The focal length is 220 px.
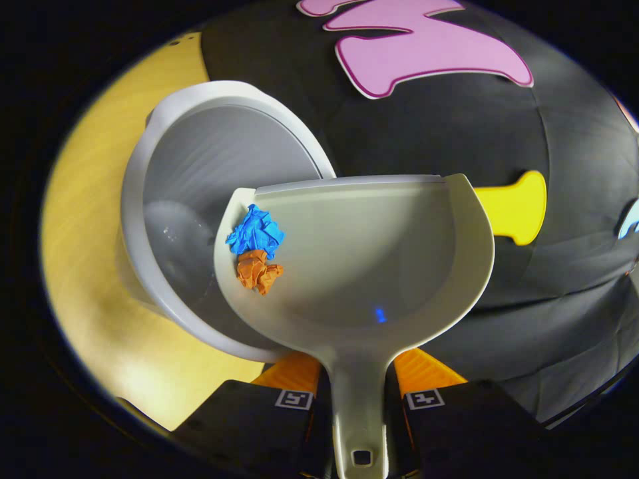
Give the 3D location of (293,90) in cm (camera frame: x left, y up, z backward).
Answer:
(5.9, 27.9, -27.2)

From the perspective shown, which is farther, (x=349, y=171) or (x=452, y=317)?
(x=349, y=171)

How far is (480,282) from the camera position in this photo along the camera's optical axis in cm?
10.3

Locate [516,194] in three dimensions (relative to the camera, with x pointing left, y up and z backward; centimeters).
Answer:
(-30.5, 8.6, -22.1)

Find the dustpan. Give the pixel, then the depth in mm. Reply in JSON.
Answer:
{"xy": [363, 266], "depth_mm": 159}

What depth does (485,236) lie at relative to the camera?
11.7cm

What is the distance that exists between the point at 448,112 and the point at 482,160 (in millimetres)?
97

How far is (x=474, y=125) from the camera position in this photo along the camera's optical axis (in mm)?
198

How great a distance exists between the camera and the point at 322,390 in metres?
0.076

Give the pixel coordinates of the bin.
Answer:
(150, 166)

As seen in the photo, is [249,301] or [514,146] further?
[514,146]

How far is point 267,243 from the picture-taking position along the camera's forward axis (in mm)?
174

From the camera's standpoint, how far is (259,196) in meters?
0.192

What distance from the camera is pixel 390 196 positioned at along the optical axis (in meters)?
0.167

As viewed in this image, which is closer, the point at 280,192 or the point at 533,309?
the point at 280,192

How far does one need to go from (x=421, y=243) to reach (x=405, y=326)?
74 mm

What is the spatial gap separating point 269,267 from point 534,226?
1.382ft

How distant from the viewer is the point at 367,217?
167 millimetres

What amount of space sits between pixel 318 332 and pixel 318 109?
13.56 inches
